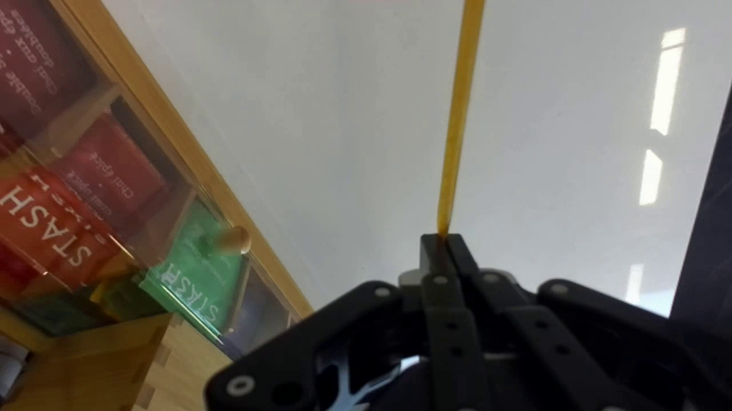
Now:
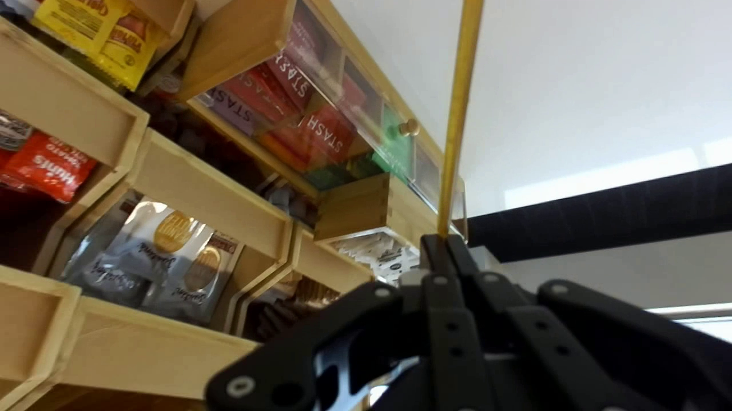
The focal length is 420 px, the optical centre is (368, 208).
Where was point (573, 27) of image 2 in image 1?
[482, 125]
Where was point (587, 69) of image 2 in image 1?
[497, 191]
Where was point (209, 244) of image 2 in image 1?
out of view
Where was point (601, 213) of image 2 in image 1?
hidden
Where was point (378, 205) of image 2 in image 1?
[129, 381]
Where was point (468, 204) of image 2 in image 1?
hidden
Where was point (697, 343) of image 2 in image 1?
on the gripper
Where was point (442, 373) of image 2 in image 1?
on the gripper
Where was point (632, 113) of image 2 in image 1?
[549, 260]
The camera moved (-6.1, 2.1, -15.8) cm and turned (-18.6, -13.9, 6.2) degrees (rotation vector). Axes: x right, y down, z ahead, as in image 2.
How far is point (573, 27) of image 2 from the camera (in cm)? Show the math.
Match in image 1: (482, 125)
Lens distortion: small
With the camera's turn undone = (482, 125) rotated by (18.6, 13.9, -6.2) degrees = (608, -75)
Shift in y = -75 − 27 = -102 px
Pixels from centre = -75 − 208 = -283 px
Depth = (focal length × move down − pixels from centre × move ahead) ÷ shift = (420 × 2.1 − (-283) × (-15.8)) ÷ (-102) = (882 − 4471.4) ÷ (-102) = -3589.4 ÷ (-102) = 35.2 cm
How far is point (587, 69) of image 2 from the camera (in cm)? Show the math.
Match in image 1: (497, 191)
Lens distortion: small
With the camera's turn undone = (497, 191) rotated by (18.6, 13.9, -6.2) degrees = (626, 12)
Shift in y = 12 − 69 = -57 px
Pixels from centre = 12 − 208 = -196 px
Depth = (focal length × move down − pixels from centre × move ahead) ÷ shift = (420 × 2.1 − (-196) × (-15.8)) ÷ (-57) = (882 − 3096.8) ÷ (-57) = -2214.8 ÷ (-57) = 38.9 cm
